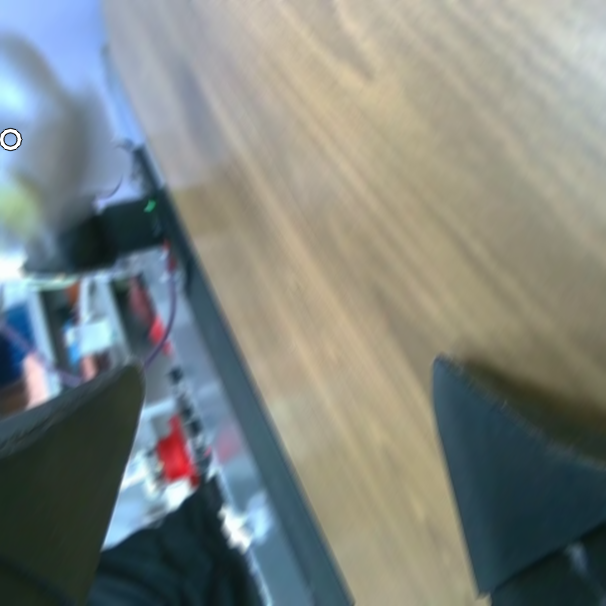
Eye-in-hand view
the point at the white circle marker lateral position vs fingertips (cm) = left: 16.0
